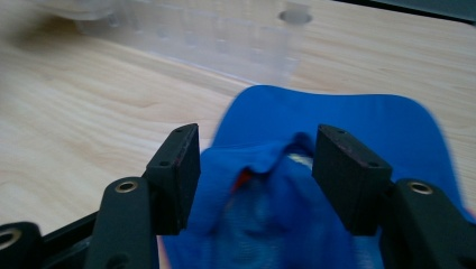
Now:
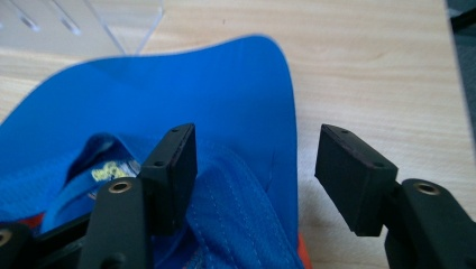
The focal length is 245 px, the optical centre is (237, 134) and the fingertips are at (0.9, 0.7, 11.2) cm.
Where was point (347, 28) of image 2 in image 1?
[436, 104]
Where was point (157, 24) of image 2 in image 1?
[294, 70]
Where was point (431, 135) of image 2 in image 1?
out of view
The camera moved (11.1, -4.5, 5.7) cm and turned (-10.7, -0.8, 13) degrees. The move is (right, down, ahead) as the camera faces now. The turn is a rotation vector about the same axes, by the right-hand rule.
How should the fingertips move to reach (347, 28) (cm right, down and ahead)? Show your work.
Same point in image 1: (436, 104)
Lens distortion: small
Corrected for the turn = (436, 104) rotated by (10.7, 0.8, -13) degrees = (436, 7)
Parallax in x = 436 − 347 = 89 px
Pixels from centre = 436 − 237 = 199 px
Depth = (focal length × move right − pixels from centre × move ahead) / parallax = (245 × 11.1 − 199 × 5.7) / 89 = (2719.5 − 1134.3) / 89 = 1585.2 / 89 = 17.8 cm
Right of the camera = (x − centre x) × depth / focal length = (347 − 237) × 17.8 / 245 = 8.0 cm
Down from the camera = (y − centre y) × depth / focal length = (28 − 134) × 17.8 / 245 = -7.7 cm
Offset = (right, down, depth) − fingertips = (8.0, -7.7, 17.8) − (0.9, 0.7, 11.2) = (7.1, -8.4, 6.6) cm
Would the fingertips close on that exact spot? no
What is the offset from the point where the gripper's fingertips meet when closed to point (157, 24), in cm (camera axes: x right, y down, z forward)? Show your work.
Same point in image 1: (294, 70)
Lens distortion: small
Corrected for the turn = (294, 70) rotated by (10.7, 0.8, -13) degrees = (279, 5)
Parallax in x = 279 − 157 = 122 px
Pixels from centre = 279 − 237 = 42 px
Depth = (focal length × move right − pixels from centre × move ahead) / parallax = (245 × 11.1 − 42 × 5.7) / 122 = (2719.5 − 239.4) / 122 = 2480.1 / 122 = 20.3 cm
Right of the camera = (x − centre x) × depth / focal length = (157 − 237) × 20.3 / 245 = -6.6 cm
Down from the camera = (y − centre y) × depth / focal length = (24 − 134) × 20.3 / 245 = -9.1 cm
Offset = (right, down, depth) − fingertips = (-6.6, -9.1, 20.3) − (0.9, 0.7, 11.2) = (-7.5, -9.8, 9.1) cm
Would the fingertips close on that exact spot? no
